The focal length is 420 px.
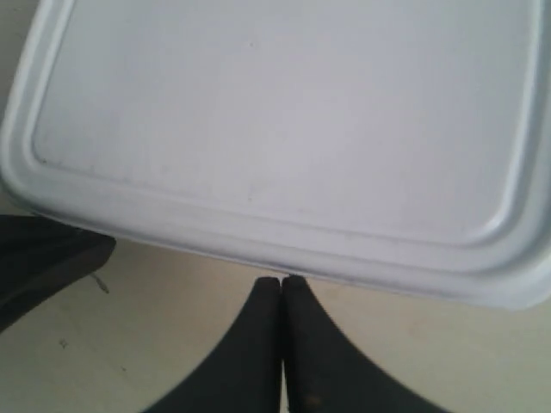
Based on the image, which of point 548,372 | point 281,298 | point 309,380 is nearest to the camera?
point 309,380

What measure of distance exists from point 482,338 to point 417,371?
2.7 cm

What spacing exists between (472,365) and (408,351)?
0.073 ft

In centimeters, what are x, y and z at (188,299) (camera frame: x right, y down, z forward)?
(-3.9, 5.0, 19.4)

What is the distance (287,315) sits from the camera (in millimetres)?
95

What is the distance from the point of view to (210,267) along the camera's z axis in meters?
0.195

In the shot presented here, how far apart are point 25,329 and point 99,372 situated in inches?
1.97

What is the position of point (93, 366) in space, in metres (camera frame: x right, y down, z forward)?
(-0.084, 0.082, 0.198)

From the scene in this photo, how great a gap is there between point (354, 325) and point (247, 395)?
0.116m

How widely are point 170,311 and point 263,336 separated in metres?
0.122

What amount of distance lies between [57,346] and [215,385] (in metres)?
0.174

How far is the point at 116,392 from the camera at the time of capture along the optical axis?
0.191m

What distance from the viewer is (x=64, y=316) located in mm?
211

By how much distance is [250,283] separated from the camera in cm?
18.8

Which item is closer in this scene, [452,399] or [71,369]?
[452,399]

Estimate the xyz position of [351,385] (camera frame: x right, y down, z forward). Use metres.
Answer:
(0.012, 0.031, 0.067)

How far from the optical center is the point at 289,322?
0.303 feet

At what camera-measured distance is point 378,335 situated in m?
0.169

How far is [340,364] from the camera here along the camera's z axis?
0.074m

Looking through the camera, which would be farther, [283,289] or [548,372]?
[548,372]

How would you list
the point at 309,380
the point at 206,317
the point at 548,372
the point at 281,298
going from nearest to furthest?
the point at 309,380
the point at 281,298
the point at 548,372
the point at 206,317

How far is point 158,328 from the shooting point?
0.194 meters

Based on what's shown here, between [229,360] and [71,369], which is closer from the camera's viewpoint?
[229,360]
